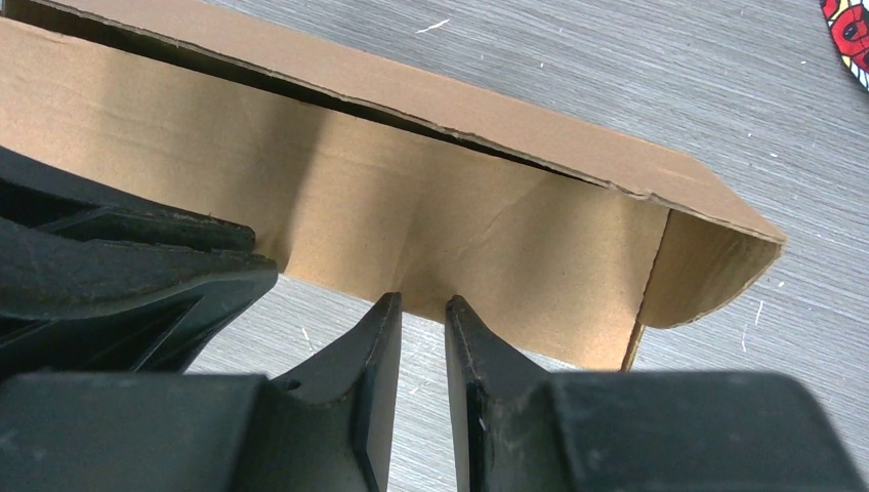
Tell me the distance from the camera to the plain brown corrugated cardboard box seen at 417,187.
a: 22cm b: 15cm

b

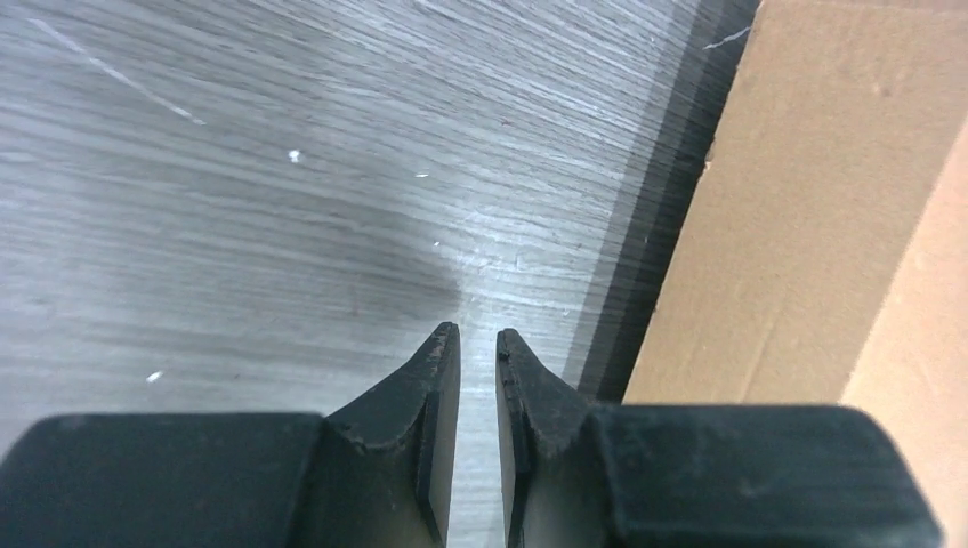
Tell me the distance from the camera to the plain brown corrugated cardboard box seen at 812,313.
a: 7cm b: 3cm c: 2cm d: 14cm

d

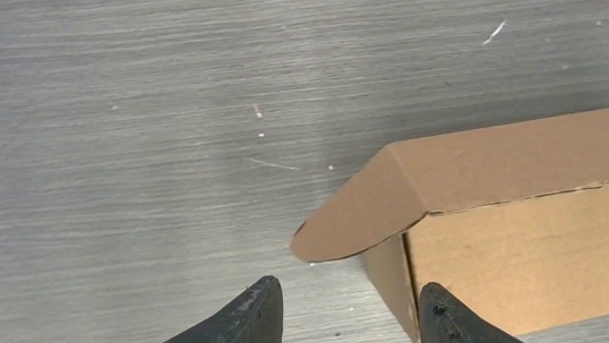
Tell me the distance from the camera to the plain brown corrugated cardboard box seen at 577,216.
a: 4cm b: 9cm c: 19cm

c

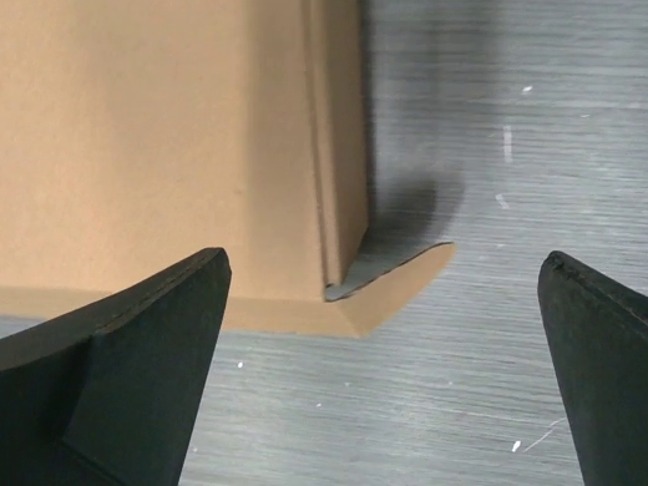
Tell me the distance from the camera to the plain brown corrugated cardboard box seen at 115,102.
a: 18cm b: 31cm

a

